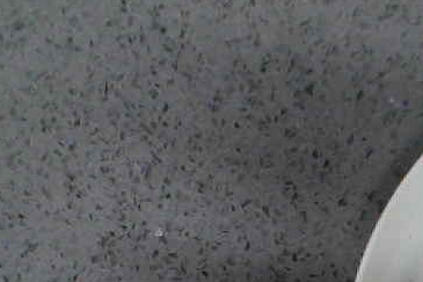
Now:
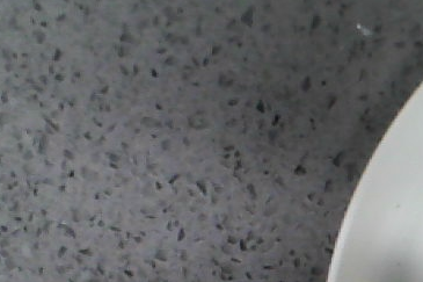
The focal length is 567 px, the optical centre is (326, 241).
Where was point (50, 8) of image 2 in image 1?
[163, 74]
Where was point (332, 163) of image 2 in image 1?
[366, 198]
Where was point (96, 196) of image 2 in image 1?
[185, 213]
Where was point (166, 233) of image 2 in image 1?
[236, 245]
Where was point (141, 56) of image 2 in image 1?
[228, 112]
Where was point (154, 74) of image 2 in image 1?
[237, 126]
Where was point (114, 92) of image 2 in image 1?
[205, 137]
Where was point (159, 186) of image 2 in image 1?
[233, 208]
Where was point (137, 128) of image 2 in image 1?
[221, 164]
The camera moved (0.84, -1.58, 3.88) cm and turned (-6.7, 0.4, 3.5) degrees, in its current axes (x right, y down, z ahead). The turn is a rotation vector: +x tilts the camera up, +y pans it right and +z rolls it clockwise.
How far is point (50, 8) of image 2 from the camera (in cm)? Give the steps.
Match in image 1: (163, 74)
Lens distortion: small
Corrected for the turn = (163, 74) rotated by (6.7, -0.4, -3.5) degrees = (139, 10)
Shift in x = 139 - 50 = 89 px
Pixels from centre = 139 - 326 = -187 px
Depth = (focal length * move right - pixels from centre * move ahead) / shift = (567 * 0.84 - (-187) * 3.88) / 89 = (476.28 - (-725.56)) / 89 = 1201.84 / 89 = 13.5 cm
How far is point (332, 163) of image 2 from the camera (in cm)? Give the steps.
Match in image 1: (366, 198)
Lens distortion: small
Corrected for the turn = (366, 198) rotated by (6.7, -0.4, -3.5) degrees = (358, 128)
Shift in y = 128 - 163 = -35 px
Pixels from centre = 128 - 241 = -113 px
Depth = (focal length * move down - pixels from centre * move ahead) / shift = (567 * (-1.58) - (-113) * 3.88) / (-35) = (-895.86 - (-438.44)) / (-35) = -457.42 / (-35) = 13.1 cm
